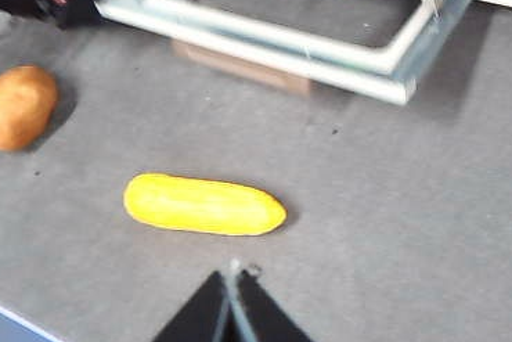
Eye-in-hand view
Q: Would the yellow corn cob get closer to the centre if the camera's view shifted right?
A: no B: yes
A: A
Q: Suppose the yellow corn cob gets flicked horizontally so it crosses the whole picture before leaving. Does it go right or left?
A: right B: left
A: A
